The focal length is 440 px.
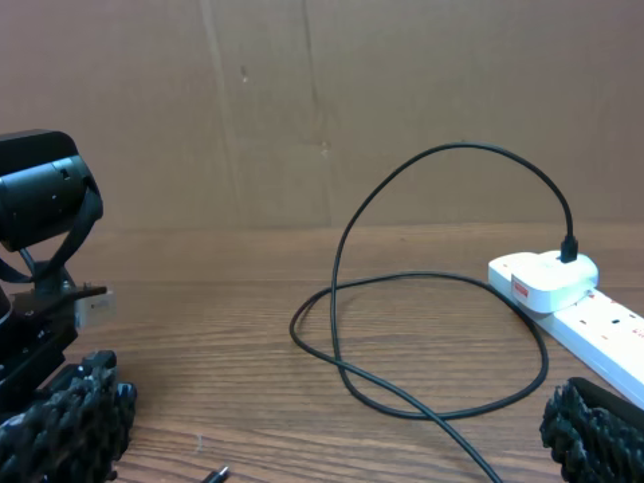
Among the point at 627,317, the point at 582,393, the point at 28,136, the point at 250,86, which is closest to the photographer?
the point at 582,393

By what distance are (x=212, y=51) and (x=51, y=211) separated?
40.6 cm

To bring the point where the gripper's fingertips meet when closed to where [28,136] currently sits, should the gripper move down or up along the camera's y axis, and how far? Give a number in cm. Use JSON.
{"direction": "up", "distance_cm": 9.7}

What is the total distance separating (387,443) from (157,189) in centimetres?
56.2

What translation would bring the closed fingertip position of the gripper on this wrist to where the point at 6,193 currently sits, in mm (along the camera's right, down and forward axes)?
(-177, -60, 151)

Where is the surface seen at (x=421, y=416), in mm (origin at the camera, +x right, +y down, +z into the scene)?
(74, 128, 315)

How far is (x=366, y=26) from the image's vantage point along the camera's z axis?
1.740 feet

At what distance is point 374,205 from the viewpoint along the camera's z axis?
630mm

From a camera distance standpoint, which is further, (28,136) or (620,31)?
(620,31)

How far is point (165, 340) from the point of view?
1.492ft

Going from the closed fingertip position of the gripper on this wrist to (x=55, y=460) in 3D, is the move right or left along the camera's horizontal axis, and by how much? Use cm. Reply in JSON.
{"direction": "left", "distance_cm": 4.9}

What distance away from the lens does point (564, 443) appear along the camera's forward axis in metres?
0.09

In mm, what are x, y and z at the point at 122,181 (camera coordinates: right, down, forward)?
(-322, -97, 725)

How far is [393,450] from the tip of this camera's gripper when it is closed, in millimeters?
233

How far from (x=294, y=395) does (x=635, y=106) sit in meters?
0.50

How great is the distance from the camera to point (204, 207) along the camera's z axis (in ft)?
2.32

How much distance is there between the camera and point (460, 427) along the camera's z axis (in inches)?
11.92

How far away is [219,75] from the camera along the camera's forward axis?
0.61 m

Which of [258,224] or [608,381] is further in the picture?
[258,224]

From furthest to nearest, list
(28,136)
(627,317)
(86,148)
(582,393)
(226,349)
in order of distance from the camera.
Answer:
(86,148)
(226,349)
(627,317)
(28,136)
(582,393)

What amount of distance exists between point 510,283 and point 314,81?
1.174 ft

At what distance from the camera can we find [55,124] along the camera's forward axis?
2.326 feet

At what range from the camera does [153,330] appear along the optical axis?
18.65 inches

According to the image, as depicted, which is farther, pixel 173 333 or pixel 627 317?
pixel 173 333

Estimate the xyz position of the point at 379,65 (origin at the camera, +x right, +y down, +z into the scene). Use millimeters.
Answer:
(73, -223, 546)

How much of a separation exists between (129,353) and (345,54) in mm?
427

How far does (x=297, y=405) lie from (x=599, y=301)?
0.27m
